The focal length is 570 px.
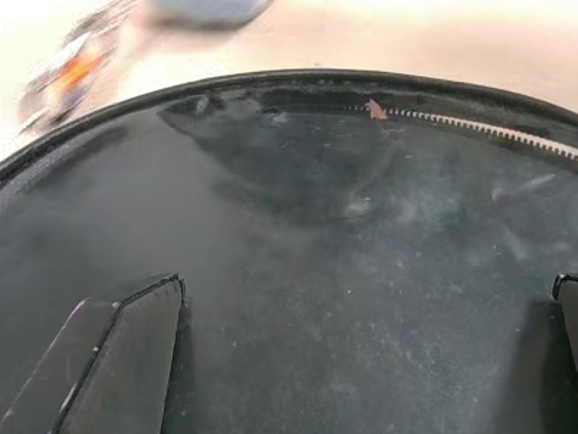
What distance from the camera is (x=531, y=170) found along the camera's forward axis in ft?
0.422

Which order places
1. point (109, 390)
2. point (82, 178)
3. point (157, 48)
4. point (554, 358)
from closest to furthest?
point (109, 390), point (554, 358), point (82, 178), point (157, 48)

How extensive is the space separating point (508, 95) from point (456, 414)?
0.088 m

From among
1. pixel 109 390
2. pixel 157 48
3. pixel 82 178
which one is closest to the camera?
pixel 109 390

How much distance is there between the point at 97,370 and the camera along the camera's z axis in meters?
0.068

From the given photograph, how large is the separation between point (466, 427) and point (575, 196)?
61mm

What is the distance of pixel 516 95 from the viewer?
0.144 m

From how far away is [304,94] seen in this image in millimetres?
153

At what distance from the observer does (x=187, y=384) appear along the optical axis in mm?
98

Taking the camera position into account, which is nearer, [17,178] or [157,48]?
[17,178]

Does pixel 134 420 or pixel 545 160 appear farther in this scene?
pixel 545 160

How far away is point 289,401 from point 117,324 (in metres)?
0.034

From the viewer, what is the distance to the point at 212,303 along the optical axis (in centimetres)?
11.0

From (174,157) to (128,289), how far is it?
0.181 feet

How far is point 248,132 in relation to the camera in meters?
0.146

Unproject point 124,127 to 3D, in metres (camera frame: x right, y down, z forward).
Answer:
(-0.042, -0.023, 0.150)

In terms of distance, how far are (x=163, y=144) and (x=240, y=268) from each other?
0.045 metres

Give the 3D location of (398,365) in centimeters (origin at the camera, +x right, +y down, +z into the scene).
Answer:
(2.0, 2.7, 9.9)

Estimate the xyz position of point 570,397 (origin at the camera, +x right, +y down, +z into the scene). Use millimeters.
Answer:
(47, 30, 90)

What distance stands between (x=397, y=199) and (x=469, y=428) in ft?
0.180

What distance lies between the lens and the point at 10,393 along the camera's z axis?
0.064m

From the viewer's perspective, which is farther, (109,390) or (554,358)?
(554,358)

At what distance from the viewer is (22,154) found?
5.60 inches
